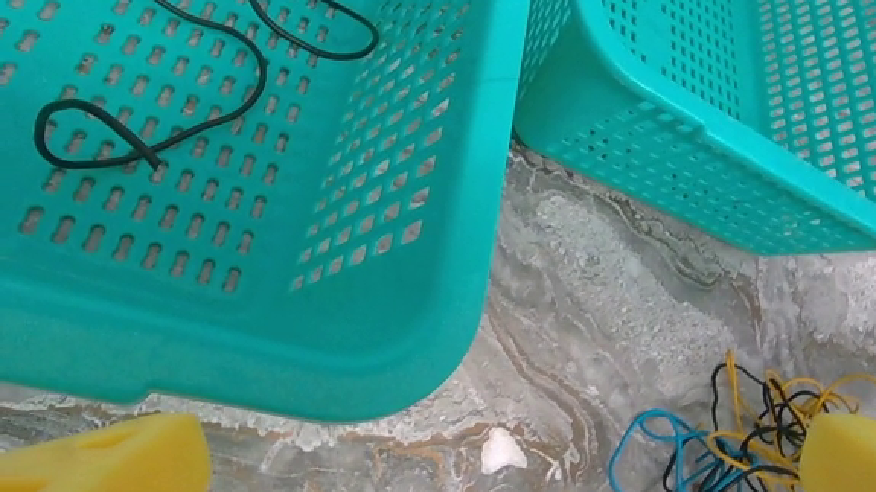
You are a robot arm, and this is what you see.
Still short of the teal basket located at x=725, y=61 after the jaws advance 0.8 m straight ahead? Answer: No.
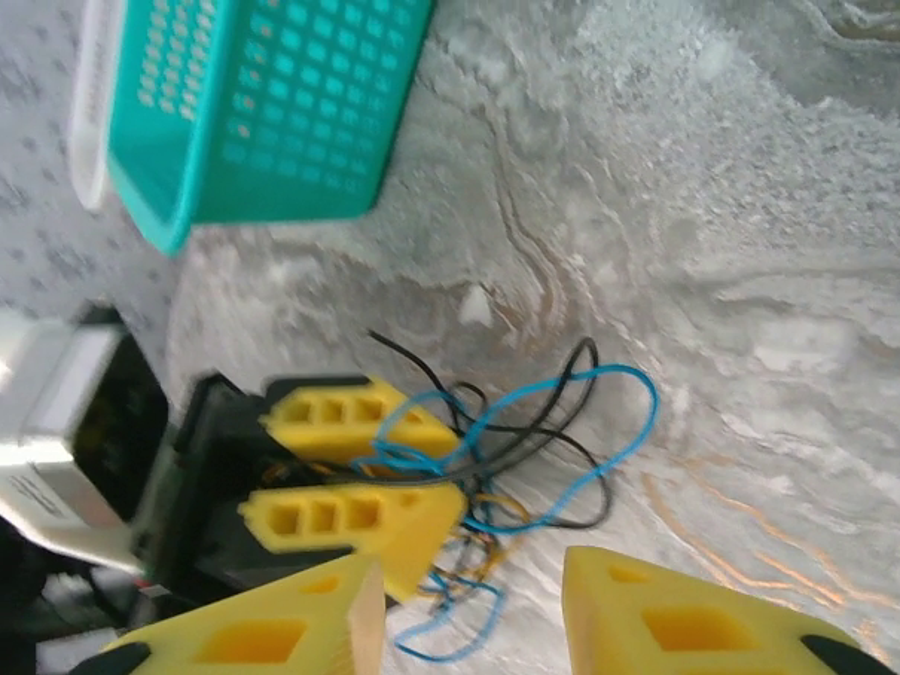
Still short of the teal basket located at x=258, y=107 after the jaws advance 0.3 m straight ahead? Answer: No.
